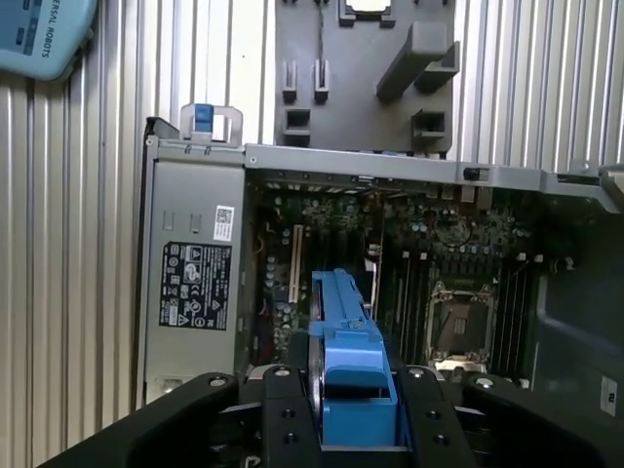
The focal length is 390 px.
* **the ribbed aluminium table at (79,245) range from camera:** 17.4 inches
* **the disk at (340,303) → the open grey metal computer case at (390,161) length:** 5.9 inches
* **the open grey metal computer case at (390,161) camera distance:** 11.2 inches
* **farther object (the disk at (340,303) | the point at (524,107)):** the point at (524,107)
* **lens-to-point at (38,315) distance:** 17.4 inches
